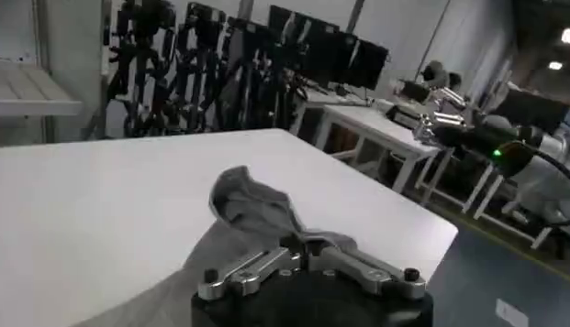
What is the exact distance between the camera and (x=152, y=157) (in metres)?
0.59

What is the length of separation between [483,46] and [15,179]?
20.355 ft

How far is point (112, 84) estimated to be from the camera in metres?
1.17

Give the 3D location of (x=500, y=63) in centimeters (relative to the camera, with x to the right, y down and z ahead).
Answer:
(379.5, -176.0, 533.9)

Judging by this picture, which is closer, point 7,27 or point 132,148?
point 132,148

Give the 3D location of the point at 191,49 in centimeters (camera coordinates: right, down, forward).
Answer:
(-38.1, -46.6, 123.3)

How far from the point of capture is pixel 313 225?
1.760 ft

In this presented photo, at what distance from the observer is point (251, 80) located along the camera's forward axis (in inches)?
59.48

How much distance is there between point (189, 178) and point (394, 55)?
11.301ft

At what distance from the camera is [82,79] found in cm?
88.8

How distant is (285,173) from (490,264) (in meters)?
2.33

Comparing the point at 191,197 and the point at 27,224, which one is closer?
the point at 27,224

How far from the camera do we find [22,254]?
322mm

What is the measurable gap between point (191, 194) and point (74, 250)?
0.20 m

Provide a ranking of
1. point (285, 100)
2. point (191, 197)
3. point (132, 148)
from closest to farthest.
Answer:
1. point (191, 197)
2. point (132, 148)
3. point (285, 100)

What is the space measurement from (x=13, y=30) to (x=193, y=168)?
0.89m

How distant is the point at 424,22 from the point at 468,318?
3.23m

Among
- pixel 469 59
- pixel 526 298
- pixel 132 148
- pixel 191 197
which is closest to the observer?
pixel 191 197

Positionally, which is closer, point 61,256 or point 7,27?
point 61,256

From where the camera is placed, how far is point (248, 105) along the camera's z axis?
1502 millimetres

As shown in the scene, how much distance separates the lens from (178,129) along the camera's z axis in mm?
1328

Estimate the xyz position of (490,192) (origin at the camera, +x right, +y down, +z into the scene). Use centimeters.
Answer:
(196.0, 28.1, 287.3)

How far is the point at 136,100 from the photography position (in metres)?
1.06
